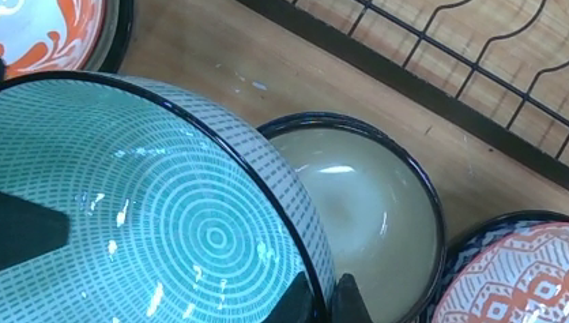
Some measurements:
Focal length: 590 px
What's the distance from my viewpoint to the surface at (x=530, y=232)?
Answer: Approximately 10 in
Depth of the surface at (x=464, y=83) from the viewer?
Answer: Approximately 14 in
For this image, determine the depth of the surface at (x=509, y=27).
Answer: Approximately 14 in
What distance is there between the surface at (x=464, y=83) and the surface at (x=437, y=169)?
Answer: Approximately 2 in
